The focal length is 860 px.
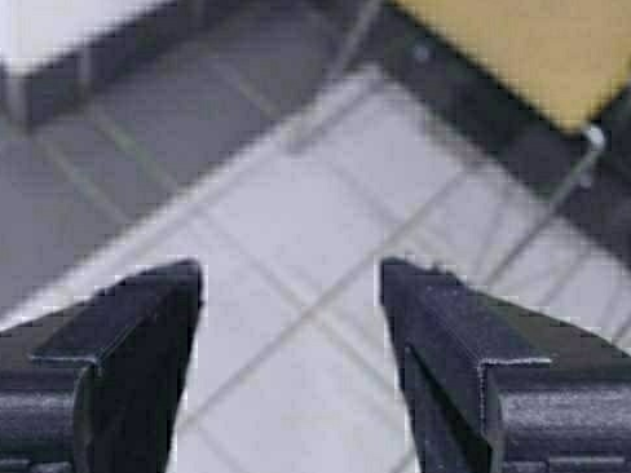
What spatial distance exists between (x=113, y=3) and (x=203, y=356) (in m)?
0.57

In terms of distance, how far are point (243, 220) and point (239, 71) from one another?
337mm

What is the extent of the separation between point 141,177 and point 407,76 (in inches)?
23.61

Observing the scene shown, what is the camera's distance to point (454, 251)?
1565 millimetres

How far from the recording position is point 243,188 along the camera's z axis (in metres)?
1.55

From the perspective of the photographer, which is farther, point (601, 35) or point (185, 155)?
point (185, 155)

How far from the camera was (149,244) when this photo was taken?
4.756ft

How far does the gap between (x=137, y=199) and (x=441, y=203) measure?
21.89 inches

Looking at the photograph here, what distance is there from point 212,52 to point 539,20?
0.73 metres

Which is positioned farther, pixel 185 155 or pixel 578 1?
pixel 185 155

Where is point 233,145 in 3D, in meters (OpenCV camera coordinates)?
(-0.151, -0.168, 1.589)

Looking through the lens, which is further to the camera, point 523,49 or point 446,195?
point 446,195

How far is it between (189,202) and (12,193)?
296 millimetres

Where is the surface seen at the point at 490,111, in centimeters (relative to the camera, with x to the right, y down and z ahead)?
(35.6, -25.4, 176.3)

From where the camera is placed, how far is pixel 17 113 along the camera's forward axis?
145.1 centimetres

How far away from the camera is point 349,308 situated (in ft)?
4.81

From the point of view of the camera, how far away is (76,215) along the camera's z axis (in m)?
1.45

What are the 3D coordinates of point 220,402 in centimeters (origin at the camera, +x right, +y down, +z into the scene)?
(-14.8, 25.9, 134.0)

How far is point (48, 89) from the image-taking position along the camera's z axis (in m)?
1.43

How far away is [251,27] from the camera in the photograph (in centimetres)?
173.1

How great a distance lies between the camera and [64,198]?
1460mm
